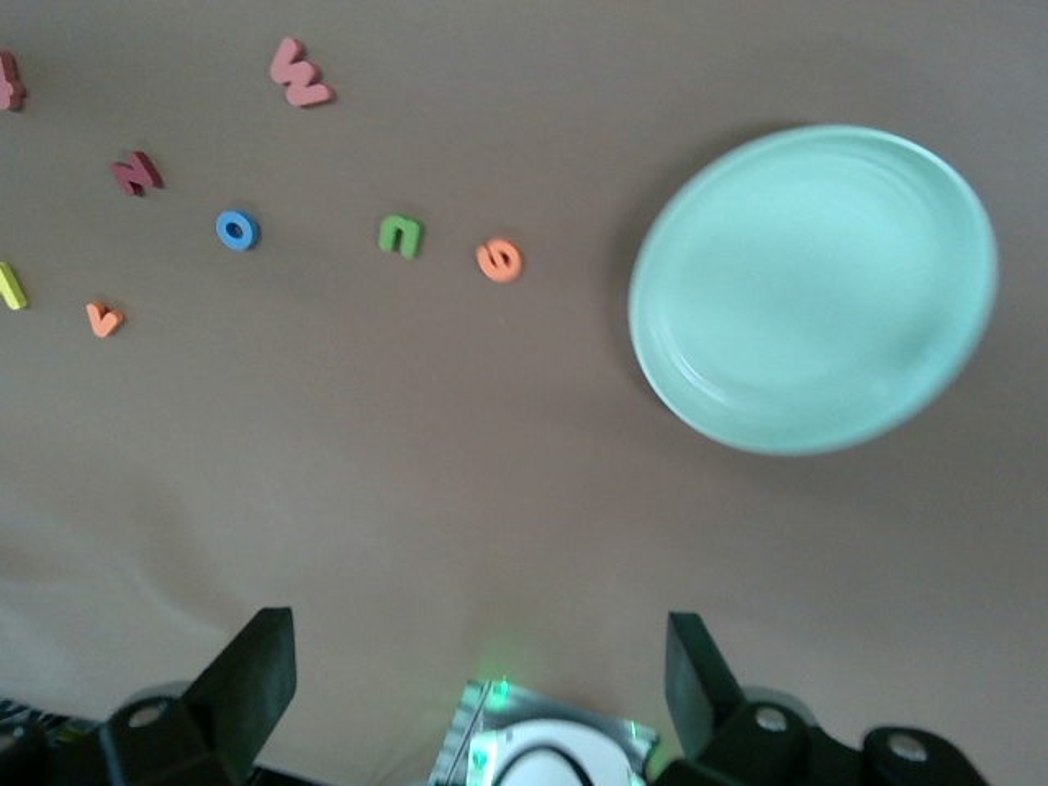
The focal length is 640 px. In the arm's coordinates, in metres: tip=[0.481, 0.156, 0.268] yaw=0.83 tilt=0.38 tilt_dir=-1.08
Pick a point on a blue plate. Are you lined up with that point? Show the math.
Blue plate: pixel (813, 285)
Spot straight below the gripper: (563, 291)
Gap right in the image ≈ 0.151 m
Gap up in the image ≈ 0.012 m
Image right, in the arm's axes = (cos(yaw), sin(yaw)) = (cos(0.83), sin(0.83)) = (0.675, 0.738)
Image up, in the arm's axes = (-sin(yaw), cos(yaw)) = (-0.738, 0.675)
Move = gap right × image right + gap up × image up = 0.151 × (0.675, 0.738) + 0.012 × (-0.738, 0.675) = (0.093, 0.120) m
New position = tip + move = (0.481, 0.156) + (0.093, 0.120) = (0.574, 0.276) m
Distance to move = √(0.093² + 0.120²) = 0.152 m
Lined up (within 0.02 m)? 0.152 ≥ 0.02, so no
